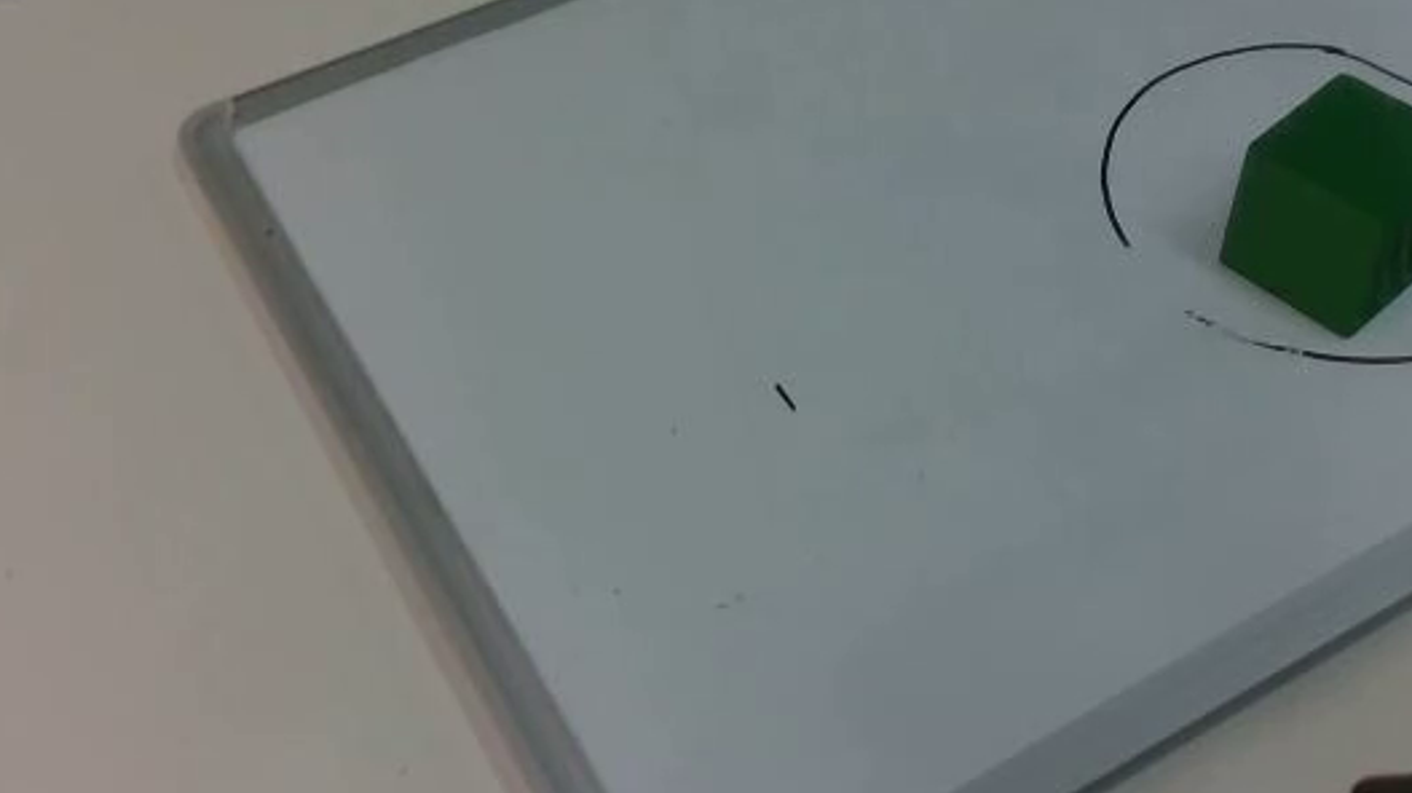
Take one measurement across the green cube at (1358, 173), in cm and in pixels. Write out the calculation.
Physical size ≈ 6.9 cm
Edges: (1288, 305), (1398, 100)
Apparent size = √((1398 - 1288)² + (305 - 100)²) = 233 px
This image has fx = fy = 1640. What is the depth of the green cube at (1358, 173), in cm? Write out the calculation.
Depth = focal length × physical size / apparent size = 1640 × 6.9 / 233 = 48.6 cm
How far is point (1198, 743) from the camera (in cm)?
42.6
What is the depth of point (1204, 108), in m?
0.58
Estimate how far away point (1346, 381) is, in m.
0.50
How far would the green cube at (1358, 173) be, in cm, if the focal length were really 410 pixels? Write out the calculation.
Depth = focal length × physical size / apparent size = 410 × 6.9 / 233 = 12.1 cm
